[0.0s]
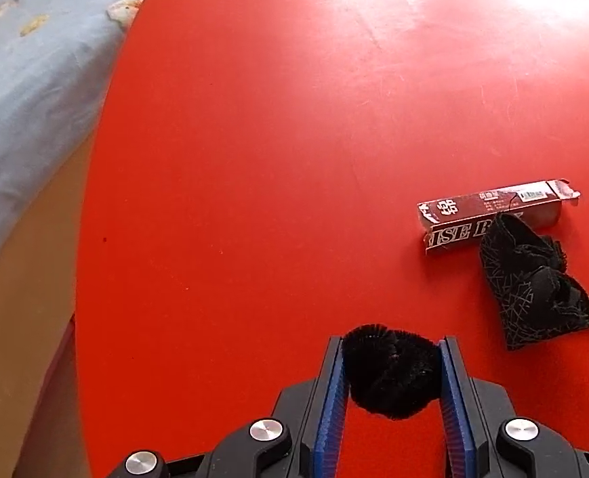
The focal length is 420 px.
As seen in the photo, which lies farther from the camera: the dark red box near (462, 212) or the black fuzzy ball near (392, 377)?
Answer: dark red box
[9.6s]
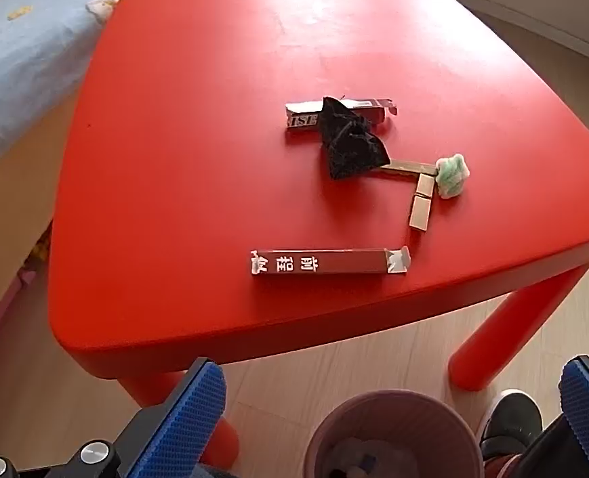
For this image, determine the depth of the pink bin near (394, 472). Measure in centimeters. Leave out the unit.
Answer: 56.2
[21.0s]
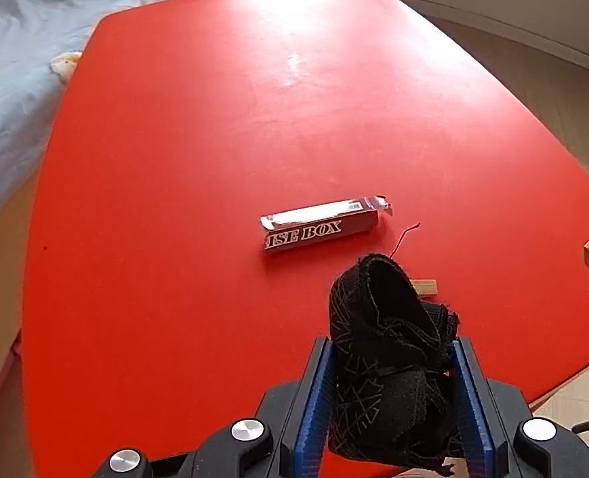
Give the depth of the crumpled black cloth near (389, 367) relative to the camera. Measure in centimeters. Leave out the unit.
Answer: 10.2
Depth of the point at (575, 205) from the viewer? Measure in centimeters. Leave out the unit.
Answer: 32.1
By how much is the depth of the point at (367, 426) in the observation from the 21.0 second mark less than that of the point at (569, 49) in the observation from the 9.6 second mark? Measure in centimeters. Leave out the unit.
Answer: 154.9
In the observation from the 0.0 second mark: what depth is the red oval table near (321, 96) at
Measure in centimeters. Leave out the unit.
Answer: 27.4
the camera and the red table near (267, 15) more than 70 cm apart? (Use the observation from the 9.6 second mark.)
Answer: no
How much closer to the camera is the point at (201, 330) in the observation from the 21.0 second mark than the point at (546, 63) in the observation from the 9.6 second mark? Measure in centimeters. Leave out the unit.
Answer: 123.9
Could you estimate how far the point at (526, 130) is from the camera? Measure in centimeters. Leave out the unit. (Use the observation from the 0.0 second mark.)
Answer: 24.0
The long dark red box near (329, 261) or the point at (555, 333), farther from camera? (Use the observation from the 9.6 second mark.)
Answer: point at (555, 333)
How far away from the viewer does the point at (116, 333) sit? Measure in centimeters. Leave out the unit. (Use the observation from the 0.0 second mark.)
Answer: 20.0
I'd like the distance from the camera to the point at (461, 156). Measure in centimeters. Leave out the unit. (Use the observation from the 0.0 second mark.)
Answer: 23.3
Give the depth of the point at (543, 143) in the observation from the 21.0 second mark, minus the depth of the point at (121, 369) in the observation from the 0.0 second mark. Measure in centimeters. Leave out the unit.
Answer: 18.9
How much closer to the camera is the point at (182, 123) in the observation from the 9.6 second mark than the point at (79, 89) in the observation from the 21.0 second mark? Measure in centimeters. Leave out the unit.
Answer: 10.3
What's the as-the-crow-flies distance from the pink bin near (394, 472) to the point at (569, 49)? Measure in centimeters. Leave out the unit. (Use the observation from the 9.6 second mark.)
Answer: 213.2
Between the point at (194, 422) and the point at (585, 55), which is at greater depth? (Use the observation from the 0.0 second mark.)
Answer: point at (585, 55)
